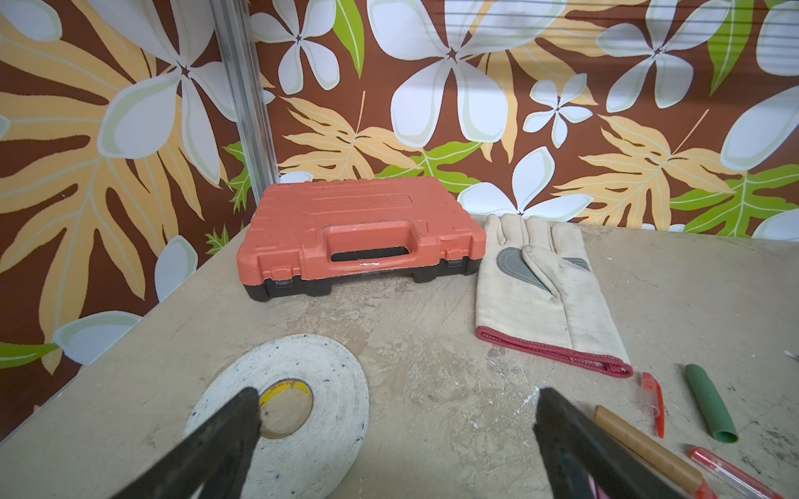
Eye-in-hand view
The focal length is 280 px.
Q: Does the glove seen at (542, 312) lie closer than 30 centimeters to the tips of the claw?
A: yes
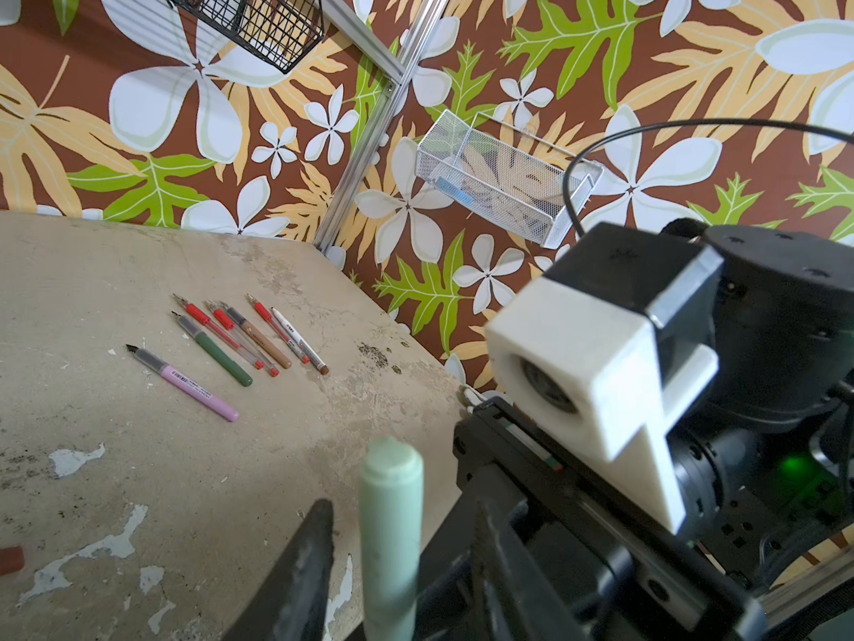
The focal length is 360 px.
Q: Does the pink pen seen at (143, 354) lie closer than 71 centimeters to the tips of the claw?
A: yes
